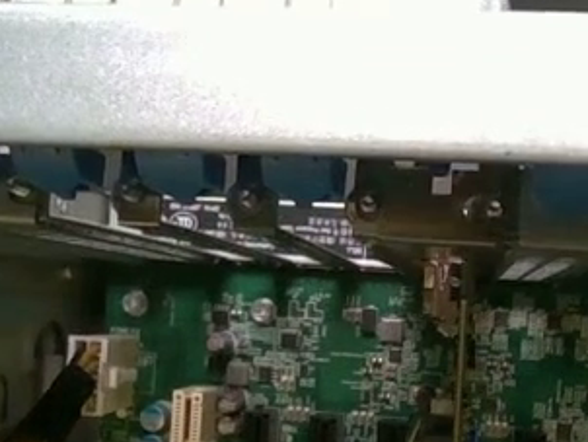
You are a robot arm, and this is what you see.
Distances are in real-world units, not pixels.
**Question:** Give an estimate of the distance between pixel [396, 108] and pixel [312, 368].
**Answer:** Best guess: 16.1 cm.

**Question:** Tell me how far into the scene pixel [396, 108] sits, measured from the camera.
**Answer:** Approximately 8.6 cm.

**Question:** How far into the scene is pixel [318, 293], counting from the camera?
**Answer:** About 23.9 cm.

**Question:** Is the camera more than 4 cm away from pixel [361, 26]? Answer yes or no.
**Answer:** yes

